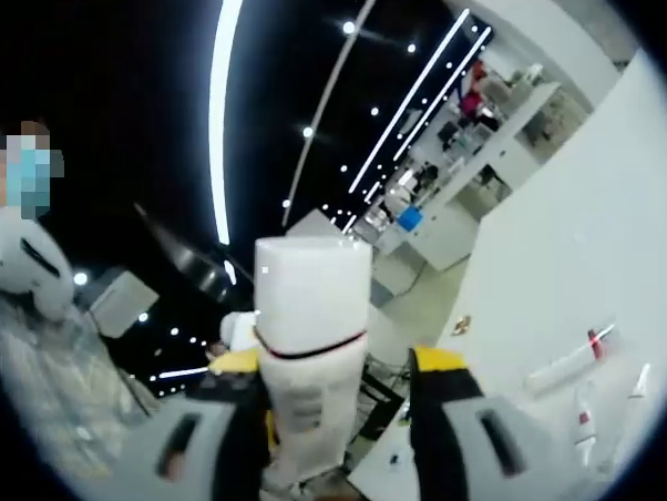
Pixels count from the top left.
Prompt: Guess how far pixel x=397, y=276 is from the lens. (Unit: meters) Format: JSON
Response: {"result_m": 3.652}

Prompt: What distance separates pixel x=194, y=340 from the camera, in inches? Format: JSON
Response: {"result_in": 161.5}

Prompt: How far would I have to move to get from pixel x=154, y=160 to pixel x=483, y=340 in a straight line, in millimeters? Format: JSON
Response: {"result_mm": 2506}

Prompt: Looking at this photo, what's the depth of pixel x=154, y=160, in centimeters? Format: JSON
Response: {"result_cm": 153.7}

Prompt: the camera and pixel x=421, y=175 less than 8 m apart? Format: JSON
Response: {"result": true}

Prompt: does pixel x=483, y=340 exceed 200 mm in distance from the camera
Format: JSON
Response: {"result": true}

